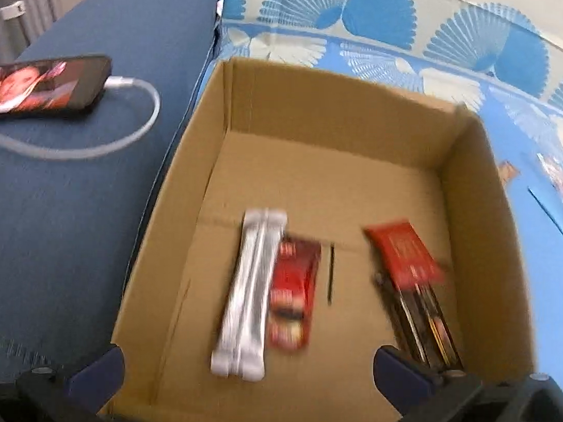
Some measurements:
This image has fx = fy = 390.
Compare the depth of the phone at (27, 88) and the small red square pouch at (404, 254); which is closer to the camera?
The phone
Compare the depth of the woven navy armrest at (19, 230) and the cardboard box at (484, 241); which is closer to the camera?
The woven navy armrest
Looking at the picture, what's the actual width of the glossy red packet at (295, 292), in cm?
4.0 cm
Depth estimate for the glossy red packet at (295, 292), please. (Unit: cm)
33.1 cm
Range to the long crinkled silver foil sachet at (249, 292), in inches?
12.3 in
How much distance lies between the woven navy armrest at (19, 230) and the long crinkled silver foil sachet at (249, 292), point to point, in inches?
7.2 in
